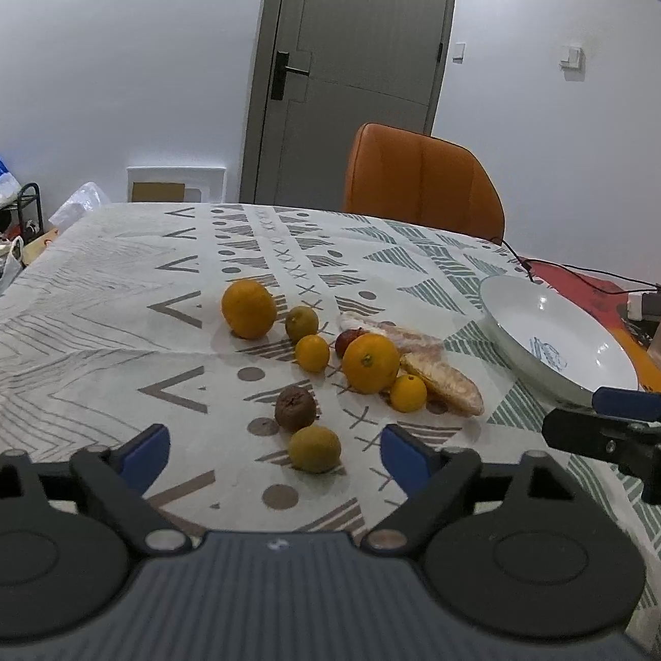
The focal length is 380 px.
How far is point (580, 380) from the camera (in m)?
0.283
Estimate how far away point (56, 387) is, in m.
0.207
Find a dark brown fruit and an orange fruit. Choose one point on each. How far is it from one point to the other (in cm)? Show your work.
Dark brown fruit: at (296, 409), depth: about 20.4 cm
Orange fruit: at (248, 306), depth: about 26.0 cm
Offset in the image plane: about 6.8 cm
Depth offset = 26.0 - 20.4 = 5.6 cm
Distance = sqrt(offset in the image plane^2 + depth offset^2) = sqrt(6.8^2 + 5.6^2) = 8.8 cm
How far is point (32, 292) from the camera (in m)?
0.286
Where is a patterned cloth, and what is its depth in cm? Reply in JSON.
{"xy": [109, 338], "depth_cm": 25.1}
